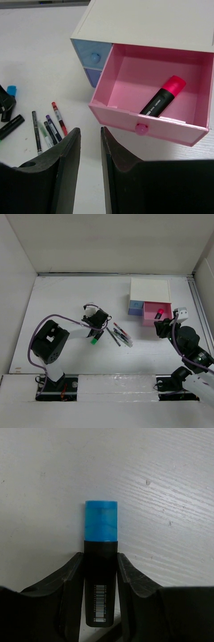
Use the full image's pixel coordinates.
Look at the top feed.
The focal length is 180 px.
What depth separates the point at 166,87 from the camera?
294 millimetres

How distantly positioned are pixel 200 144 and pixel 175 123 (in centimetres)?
17.3

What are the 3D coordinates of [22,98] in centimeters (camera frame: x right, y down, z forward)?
(-22.9, -2.4, 46.3)

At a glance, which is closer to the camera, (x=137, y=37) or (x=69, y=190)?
(x=69, y=190)

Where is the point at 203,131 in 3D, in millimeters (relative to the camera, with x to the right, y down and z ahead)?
(108, 27, 203)

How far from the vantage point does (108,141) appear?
10.6 centimetres

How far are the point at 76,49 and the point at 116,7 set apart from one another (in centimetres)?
10.2

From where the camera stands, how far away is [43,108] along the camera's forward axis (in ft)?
1.432

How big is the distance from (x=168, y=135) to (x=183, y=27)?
16.2cm

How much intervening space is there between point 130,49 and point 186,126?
20.7cm

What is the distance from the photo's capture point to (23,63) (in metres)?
0.524

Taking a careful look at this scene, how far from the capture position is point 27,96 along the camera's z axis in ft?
1.516

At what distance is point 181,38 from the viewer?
26.0 centimetres

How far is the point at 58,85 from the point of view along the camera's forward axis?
463 millimetres

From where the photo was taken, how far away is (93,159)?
1.177ft

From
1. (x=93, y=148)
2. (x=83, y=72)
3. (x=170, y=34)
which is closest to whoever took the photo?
(x=170, y=34)

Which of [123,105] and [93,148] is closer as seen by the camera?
[123,105]
